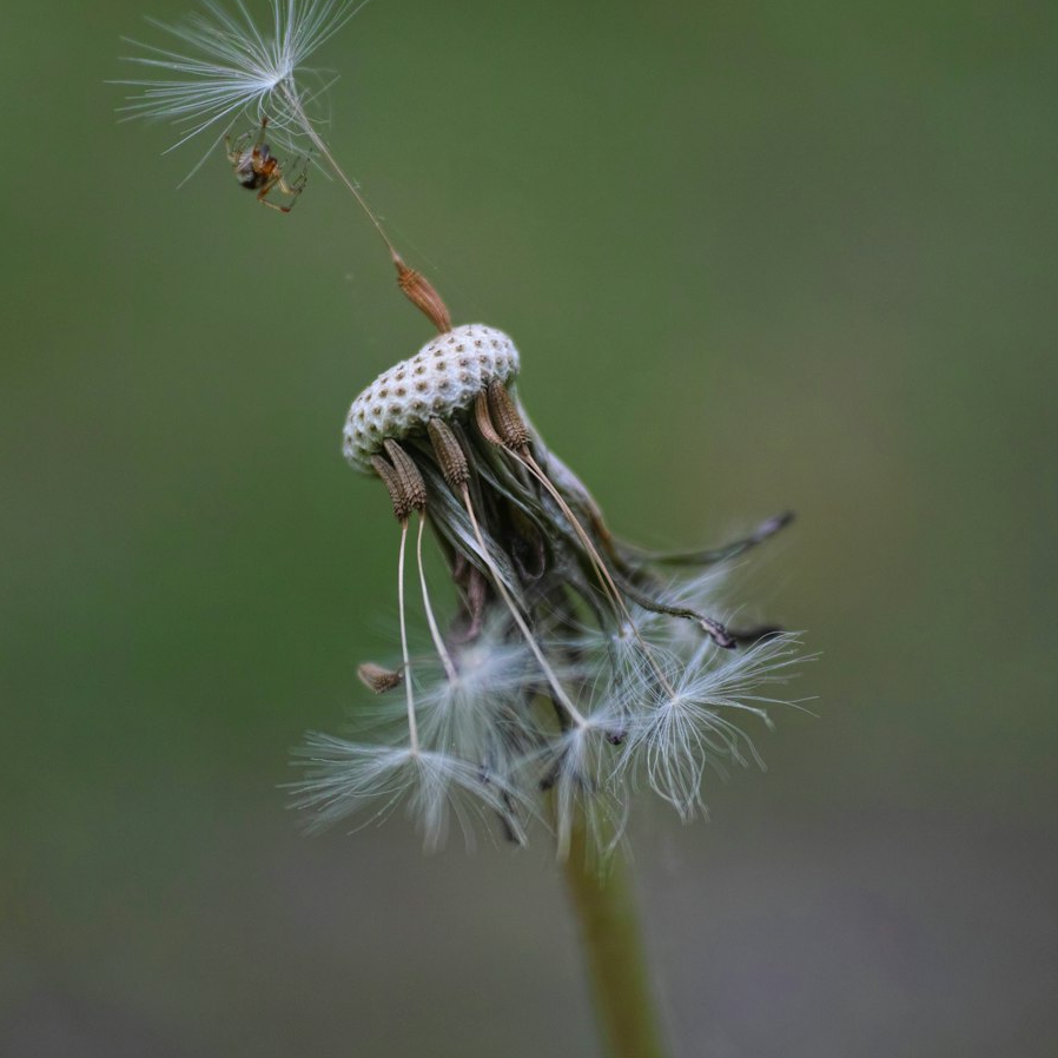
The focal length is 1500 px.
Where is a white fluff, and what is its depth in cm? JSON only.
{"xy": [395, 786], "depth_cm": 7.3}
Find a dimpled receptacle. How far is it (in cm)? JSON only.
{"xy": [427, 388], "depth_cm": 6.4}
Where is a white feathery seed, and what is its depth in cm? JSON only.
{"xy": [250, 45], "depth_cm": 7.7}
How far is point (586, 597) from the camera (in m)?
0.072
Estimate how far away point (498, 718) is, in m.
0.073
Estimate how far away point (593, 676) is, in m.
0.074
